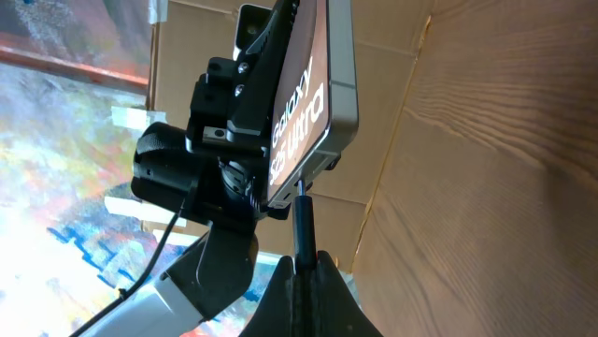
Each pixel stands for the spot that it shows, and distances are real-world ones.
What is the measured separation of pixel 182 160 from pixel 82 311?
40.44 inches

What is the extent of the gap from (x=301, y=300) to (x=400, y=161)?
24.75 inches

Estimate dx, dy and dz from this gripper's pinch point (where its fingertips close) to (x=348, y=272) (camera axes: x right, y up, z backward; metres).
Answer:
(0.152, -0.268, -0.772)

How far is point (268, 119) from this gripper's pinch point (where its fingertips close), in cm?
10.0

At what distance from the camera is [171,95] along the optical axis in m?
0.744

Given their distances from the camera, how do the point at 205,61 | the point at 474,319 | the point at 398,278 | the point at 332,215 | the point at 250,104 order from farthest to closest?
the point at 332,215
the point at 205,61
the point at 398,278
the point at 474,319
the point at 250,104

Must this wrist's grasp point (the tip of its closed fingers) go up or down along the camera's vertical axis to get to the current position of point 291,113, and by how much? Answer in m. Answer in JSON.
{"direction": "up", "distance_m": 0.056}

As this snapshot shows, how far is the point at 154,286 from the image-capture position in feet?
0.808

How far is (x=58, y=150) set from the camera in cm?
81.1

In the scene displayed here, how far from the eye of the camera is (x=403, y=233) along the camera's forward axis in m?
0.570

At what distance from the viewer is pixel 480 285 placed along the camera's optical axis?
1.114ft

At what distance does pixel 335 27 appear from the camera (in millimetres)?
87

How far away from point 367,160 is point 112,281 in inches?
33.14

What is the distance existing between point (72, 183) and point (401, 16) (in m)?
0.947

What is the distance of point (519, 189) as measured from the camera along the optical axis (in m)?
0.311

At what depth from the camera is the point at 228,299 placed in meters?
0.246

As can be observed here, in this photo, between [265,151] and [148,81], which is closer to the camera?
[265,151]

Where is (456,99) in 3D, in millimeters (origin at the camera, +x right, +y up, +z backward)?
(252, 106, -474)

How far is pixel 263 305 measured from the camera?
0.213 ft

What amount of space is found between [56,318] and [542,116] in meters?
1.316

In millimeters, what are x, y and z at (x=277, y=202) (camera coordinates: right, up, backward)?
(-8, -16, -135)

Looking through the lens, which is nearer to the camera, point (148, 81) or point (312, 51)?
point (312, 51)

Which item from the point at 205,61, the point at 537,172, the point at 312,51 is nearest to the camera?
the point at 312,51

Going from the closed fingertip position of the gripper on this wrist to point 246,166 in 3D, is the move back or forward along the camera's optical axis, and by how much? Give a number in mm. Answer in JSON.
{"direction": "forward", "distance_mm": 113}

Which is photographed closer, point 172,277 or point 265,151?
point 265,151

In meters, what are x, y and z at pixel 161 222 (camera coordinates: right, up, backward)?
(-0.383, -0.157, -0.857)

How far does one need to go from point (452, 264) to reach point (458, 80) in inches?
11.10
